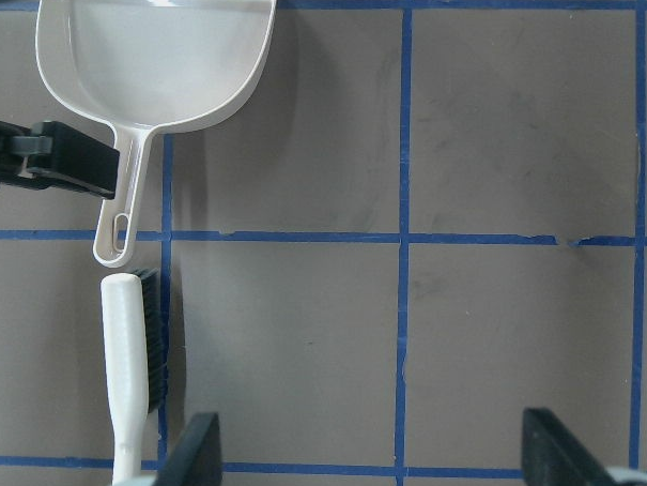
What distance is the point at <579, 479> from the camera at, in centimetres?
Around 11.1 centimetres.
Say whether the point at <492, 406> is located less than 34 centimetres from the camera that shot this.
No.
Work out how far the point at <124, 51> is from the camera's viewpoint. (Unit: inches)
Around 20.1 inches.
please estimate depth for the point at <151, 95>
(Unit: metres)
Around 0.511 metres.
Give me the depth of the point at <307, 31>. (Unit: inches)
Around 19.8 inches.
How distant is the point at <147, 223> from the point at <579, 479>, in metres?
Around 0.474 metres.
